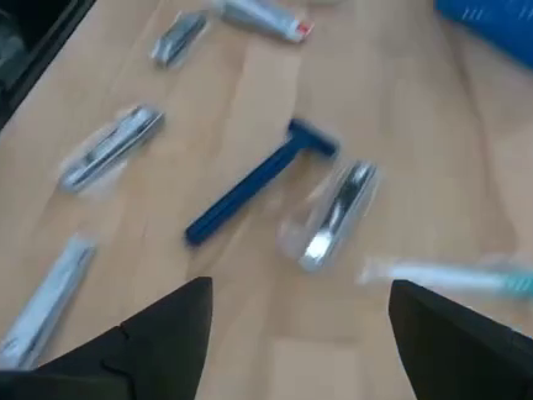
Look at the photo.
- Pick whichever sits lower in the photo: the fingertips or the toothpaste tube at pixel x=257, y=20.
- the fingertips
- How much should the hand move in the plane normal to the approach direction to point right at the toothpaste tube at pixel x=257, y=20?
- 2.4 cm left; 9.9 cm up
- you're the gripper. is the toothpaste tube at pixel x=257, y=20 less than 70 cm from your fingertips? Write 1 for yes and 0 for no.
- 1
